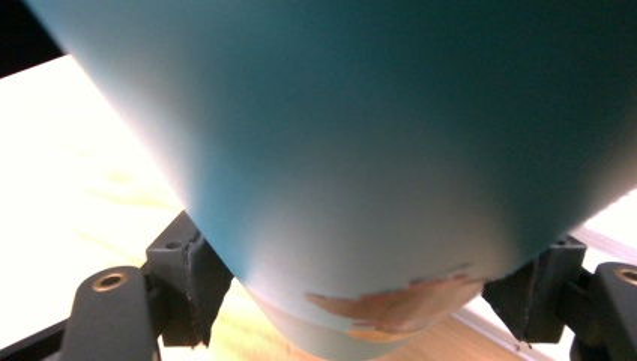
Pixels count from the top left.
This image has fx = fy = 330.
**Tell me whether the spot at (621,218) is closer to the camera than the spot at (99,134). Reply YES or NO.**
YES

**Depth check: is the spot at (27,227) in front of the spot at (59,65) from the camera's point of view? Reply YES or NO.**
YES

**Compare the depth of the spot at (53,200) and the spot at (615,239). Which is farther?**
the spot at (53,200)

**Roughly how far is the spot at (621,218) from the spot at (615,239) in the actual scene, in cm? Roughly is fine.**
about 2 centimeters

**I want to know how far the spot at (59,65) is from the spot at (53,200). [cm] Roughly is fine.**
about 26 centimeters

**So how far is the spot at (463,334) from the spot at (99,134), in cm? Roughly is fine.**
about 34 centimeters

